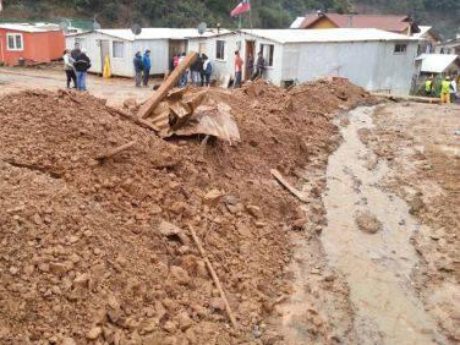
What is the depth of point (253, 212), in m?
8.969
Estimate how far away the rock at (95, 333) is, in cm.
514.1
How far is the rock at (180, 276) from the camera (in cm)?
665.8
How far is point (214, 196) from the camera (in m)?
8.699
